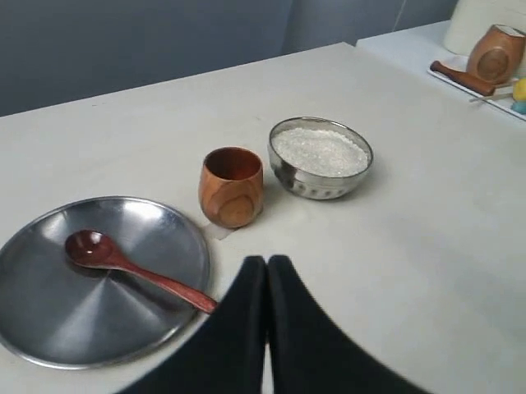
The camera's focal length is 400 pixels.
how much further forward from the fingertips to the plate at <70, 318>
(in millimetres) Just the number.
195

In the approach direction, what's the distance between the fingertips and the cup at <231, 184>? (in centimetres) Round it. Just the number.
30

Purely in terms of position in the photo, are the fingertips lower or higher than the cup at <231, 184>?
lower

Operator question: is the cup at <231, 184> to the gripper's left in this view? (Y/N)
Y

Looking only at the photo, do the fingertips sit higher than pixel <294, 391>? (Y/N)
Y

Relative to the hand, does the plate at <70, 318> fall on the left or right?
left

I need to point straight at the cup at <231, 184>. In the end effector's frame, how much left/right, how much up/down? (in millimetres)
33 left; 84 down

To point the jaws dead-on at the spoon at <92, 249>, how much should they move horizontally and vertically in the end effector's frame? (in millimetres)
173 left; 142 down

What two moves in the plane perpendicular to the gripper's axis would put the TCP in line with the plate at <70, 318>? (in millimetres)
171 left; 171 down

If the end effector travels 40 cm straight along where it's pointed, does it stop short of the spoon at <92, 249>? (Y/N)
N

